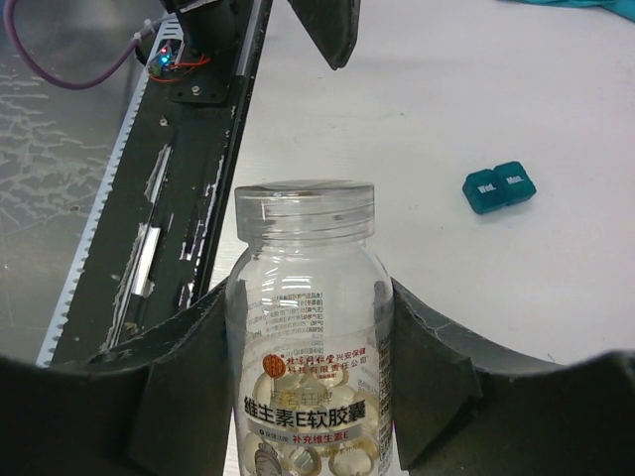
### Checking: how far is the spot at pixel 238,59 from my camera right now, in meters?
Close to 0.468m.

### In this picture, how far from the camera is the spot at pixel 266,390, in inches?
3.8in.

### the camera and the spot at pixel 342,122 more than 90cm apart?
no

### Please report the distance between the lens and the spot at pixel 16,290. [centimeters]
36.9cm.

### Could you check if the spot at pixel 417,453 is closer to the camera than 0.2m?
yes

